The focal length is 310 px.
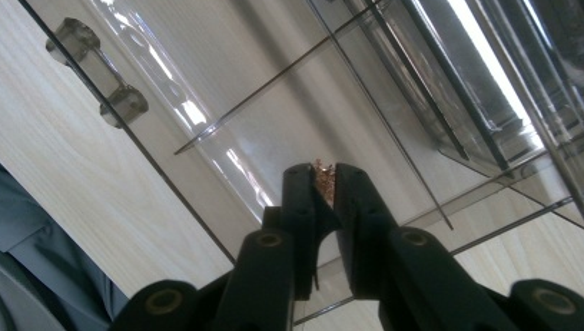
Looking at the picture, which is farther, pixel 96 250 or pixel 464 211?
pixel 96 250

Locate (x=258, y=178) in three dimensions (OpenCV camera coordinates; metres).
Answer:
(-0.021, 0.008, 0.195)

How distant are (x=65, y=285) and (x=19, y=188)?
0.291 feet

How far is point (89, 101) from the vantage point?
0.620 ft

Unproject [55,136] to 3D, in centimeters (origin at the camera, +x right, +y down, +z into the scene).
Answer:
(-15.0, -1.8, 19.7)

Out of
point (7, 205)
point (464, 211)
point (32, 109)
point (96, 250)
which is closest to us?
point (464, 211)

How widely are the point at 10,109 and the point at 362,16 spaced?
0.722ft

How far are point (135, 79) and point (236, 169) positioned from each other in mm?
80

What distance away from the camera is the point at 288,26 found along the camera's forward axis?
6.71 inches

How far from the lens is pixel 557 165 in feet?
0.274

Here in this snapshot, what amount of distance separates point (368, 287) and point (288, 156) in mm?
121

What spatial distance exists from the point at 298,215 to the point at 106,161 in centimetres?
17.1

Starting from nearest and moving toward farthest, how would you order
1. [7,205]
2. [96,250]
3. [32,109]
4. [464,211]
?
[464,211] < [32,109] < [96,250] < [7,205]

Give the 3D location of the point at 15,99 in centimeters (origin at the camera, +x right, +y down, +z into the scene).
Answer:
(-17.1, -4.1, 19.2)

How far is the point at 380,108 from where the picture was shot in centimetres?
17.9

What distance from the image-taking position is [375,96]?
178mm

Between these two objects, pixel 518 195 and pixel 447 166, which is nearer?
pixel 518 195

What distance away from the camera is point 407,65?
0.172 metres

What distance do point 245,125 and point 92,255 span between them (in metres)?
0.146

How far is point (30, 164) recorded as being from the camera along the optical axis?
203 millimetres

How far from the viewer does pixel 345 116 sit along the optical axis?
18.2cm

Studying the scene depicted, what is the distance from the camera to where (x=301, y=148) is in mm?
188

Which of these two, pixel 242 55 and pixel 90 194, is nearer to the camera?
pixel 242 55
